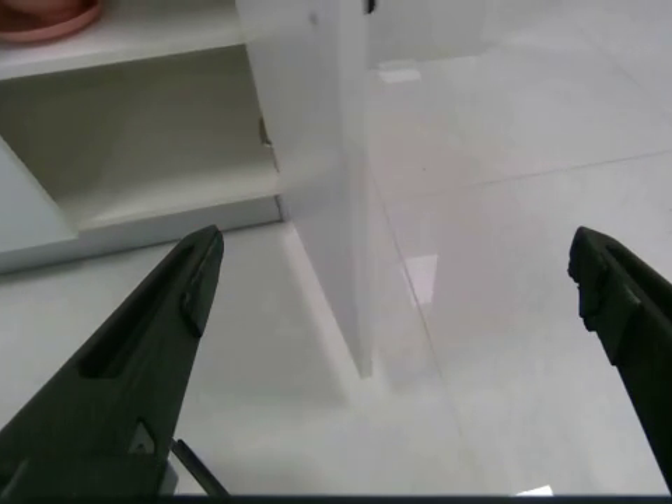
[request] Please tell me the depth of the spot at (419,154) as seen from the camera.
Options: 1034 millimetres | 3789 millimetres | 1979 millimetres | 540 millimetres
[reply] 1034 millimetres
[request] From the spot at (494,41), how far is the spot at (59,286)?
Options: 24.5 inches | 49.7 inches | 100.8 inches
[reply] 49.7 inches
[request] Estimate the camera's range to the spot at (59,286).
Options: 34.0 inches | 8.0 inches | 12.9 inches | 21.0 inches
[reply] 34.0 inches
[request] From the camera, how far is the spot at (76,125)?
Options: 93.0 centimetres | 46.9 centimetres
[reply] 93.0 centimetres
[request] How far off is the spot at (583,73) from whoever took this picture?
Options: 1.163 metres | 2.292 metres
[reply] 1.163 metres
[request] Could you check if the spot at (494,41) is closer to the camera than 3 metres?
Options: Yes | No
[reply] Yes
